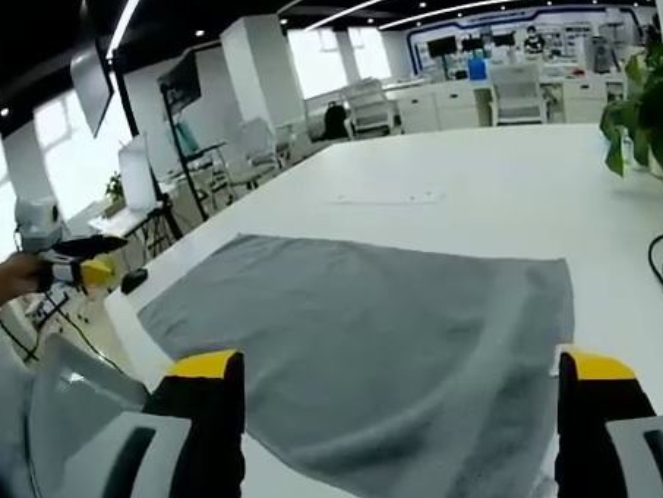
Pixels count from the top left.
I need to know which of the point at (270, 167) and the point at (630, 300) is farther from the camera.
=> The point at (270, 167).
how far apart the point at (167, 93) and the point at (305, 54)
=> 4.18m.
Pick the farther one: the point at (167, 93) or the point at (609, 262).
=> The point at (167, 93).
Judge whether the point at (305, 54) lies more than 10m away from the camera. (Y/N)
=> N.
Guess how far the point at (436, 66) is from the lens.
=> 4.95m.
